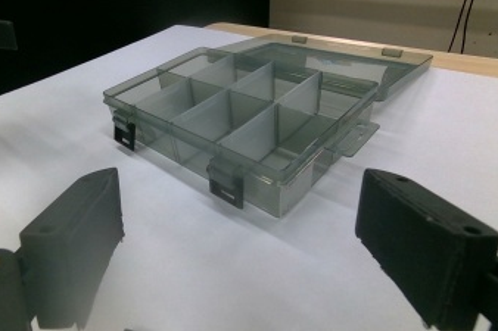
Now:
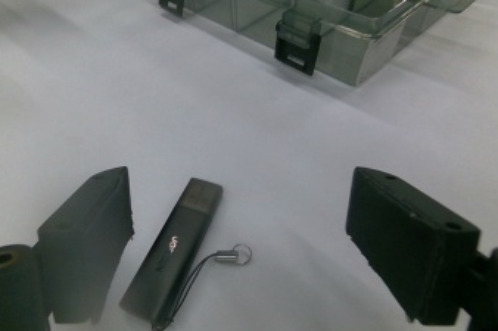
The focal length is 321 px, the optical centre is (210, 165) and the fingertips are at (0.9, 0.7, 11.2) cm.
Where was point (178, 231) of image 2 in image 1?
out of view
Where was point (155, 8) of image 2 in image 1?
[112, 141]
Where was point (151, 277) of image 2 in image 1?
out of view
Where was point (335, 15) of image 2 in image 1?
[250, 164]
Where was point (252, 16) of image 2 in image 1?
[191, 152]
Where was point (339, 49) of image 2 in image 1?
[260, 188]
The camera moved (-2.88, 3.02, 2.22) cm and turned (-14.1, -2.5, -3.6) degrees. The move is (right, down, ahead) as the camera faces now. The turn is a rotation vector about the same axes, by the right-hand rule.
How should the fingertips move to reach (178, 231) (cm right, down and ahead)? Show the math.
Match in image 1: out of view, so can't triangulate
Depth by eye ≈ 13.0 cm
Right of the camera = (x − centre x) × depth ÷ focal length = (178 − 210) × 13.0 ÷ 321 = -1.3 cm
Down from the camera = (y − centre y) × depth ÷ focal length = (231 − 165) × 13.0 ÷ 321 = 2.7 cm
Offset = (right, down, depth) − fingertips = (-1.3, 2.7, 13.0) − (0.9, 0.7, 11.2) = (-2.2, 2.0, 1.8) cm
Would the fingertips close on that exact spot? no
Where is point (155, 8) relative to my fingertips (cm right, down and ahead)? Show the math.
Match in image 1: (112, 141)
Lens distortion: small
With the camera's turn undone = (112, 141) rotated by (14.1, 2.5, 3.6) degrees = (127, 53)
Disparity in y = 53 − 8 = 45 px
Pixels from centre = 53 − 165 = -112 px
Depth = (focal length × move down − pixels from centre × move ahead) ÷ disparity = (321 × 3.02 − (-112) × 2.22) ÷ 45 = (969.42 − (-248.64)) ÷ 45 = 1218.06 ÷ 45 = 27.1 cm
Right of the camera ≈ -4.7 cm
Down from the camera ≈ -13.4 cm
Offset = (right, down, depth) − fingertips = (-4.7, -13.4, 27.1) − (0.9, 0.7, 11.2) = (-5.6, -14.1, 15.9) cm
Would the fingertips close on that exact spot? no
